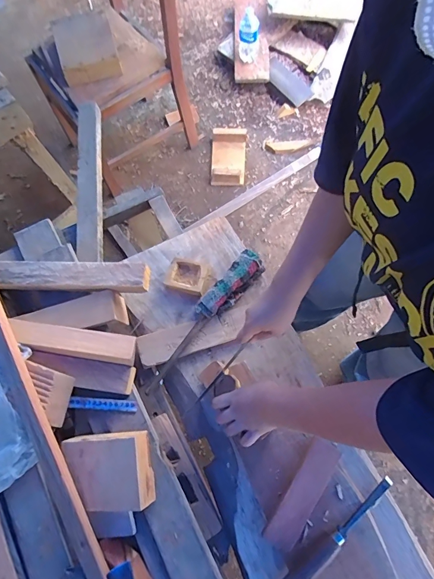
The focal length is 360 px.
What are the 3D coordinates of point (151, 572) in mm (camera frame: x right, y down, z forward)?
(-103, 450, 573)

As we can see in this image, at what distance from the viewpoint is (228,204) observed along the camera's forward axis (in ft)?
5.324

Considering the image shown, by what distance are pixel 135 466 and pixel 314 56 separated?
6.790 feet

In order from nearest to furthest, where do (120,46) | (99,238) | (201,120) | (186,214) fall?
(99,238) < (120,46) < (186,214) < (201,120)

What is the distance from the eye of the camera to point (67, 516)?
568 millimetres

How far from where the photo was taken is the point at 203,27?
6.847ft

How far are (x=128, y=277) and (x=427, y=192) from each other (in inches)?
21.14

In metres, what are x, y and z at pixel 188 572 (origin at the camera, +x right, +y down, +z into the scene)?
(-0.045, 0.444, 0.567)

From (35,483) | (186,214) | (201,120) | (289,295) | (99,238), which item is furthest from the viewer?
(201,120)

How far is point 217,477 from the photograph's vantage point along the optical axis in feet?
2.208

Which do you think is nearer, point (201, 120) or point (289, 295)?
point (289, 295)

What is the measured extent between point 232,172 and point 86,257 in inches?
39.64

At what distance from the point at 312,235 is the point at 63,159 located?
1620mm

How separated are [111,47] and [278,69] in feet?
3.098

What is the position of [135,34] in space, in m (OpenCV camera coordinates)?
(-0.309, -0.971, 1.374)

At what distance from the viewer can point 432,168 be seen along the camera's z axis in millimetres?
251

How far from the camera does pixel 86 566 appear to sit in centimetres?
55.3

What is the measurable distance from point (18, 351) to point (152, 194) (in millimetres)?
467

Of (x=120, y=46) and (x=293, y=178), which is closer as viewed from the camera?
(x=120, y=46)

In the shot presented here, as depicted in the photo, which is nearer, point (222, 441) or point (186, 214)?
point (222, 441)

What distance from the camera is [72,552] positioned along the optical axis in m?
0.571

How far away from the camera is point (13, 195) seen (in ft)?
5.544

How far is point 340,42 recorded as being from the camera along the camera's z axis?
183.8 cm
